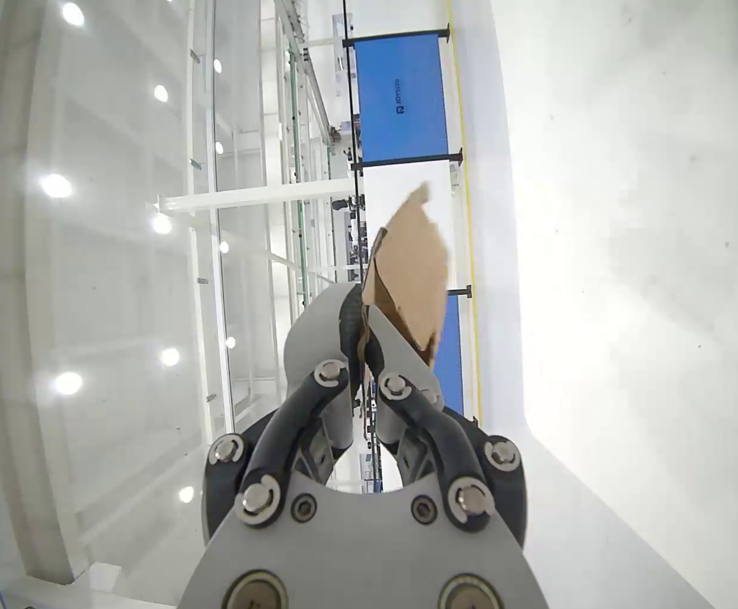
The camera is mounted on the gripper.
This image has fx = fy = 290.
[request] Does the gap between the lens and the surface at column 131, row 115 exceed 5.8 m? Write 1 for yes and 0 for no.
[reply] 0
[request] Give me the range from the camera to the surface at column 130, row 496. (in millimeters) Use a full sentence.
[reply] The surface at column 130, row 496 is at a depth of 2794 mm.
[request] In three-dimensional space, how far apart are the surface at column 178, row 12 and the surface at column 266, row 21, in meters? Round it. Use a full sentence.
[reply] The vector from the surface at column 178, row 12 to the surface at column 266, row 21 has a length of 1.77 m.
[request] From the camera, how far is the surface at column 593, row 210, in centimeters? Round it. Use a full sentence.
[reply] The surface at column 593, row 210 appears at a camera distance of 37 cm.
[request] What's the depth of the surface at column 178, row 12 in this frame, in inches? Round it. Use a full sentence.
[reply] The surface at column 178, row 12 appears at a camera distance of 160 in.
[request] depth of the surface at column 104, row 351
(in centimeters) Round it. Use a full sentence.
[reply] The surface at column 104, row 351 has a depth from the camera of 276 cm.
